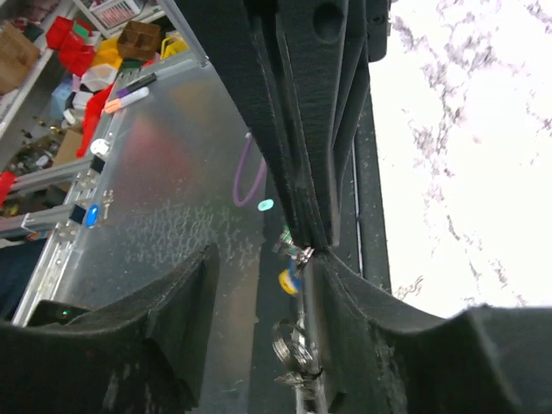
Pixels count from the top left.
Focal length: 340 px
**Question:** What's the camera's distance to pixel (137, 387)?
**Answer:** approx. 7.1 centimetres

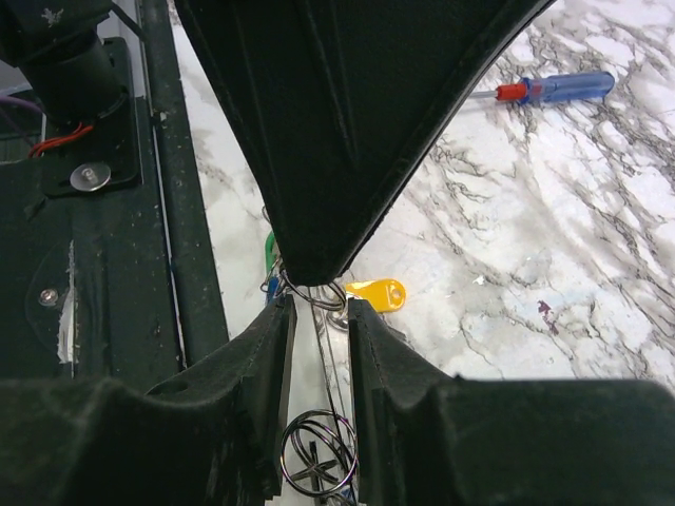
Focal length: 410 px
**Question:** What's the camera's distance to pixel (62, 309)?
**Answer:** approx. 26.7 centimetres

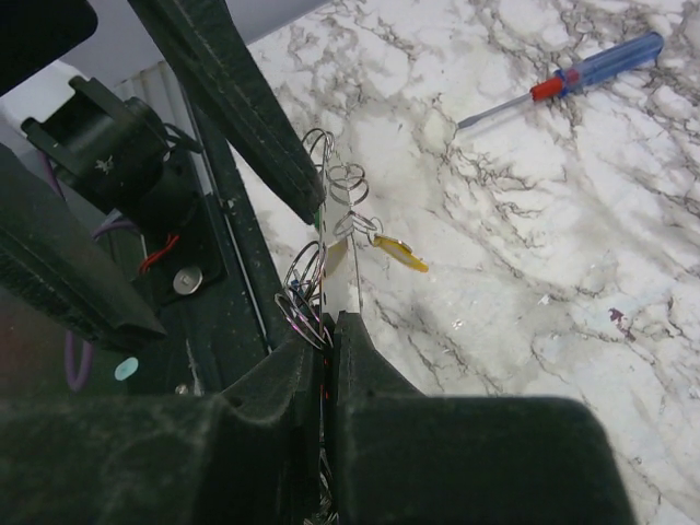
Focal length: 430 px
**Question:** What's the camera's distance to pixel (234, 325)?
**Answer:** approx. 36.9 centimetres

